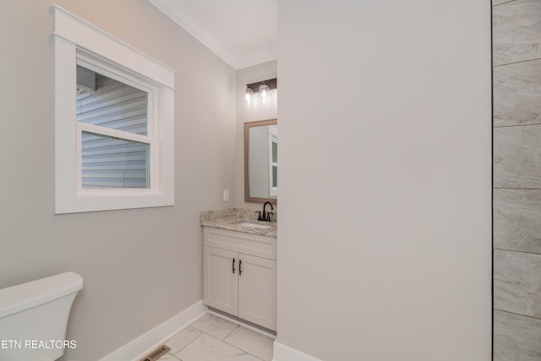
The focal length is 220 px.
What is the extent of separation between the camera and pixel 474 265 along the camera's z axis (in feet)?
3.55

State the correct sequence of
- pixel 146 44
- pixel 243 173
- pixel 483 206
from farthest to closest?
pixel 243 173 → pixel 146 44 → pixel 483 206

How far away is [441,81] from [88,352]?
2.54 metres

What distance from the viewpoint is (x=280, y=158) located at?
62.4 inches

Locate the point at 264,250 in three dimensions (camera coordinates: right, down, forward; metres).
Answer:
(-0.05, 0.58, 1.84)

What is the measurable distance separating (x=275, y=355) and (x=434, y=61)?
208 cm

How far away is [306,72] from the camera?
149cm

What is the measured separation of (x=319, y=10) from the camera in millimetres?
1438

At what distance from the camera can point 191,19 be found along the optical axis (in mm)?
2002

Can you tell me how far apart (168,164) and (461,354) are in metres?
2.20

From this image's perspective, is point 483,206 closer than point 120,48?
Yes

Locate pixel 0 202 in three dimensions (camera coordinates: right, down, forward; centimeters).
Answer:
(-129, 10, 106)

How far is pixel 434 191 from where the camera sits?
115cm

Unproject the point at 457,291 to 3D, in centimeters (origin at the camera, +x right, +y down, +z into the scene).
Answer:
(94, 55, 111)

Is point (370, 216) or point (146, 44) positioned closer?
point (370, 216)

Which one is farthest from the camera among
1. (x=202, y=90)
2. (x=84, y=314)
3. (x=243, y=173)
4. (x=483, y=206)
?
(x=243, y=173)

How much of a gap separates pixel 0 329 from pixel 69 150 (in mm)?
871

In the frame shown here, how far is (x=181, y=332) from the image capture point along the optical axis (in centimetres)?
190

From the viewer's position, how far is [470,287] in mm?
1087

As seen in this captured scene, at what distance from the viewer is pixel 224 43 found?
2.35 meters

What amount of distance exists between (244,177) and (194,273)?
111cm

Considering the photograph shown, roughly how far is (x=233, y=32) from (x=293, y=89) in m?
1.17

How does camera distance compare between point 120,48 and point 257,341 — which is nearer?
point 120,48
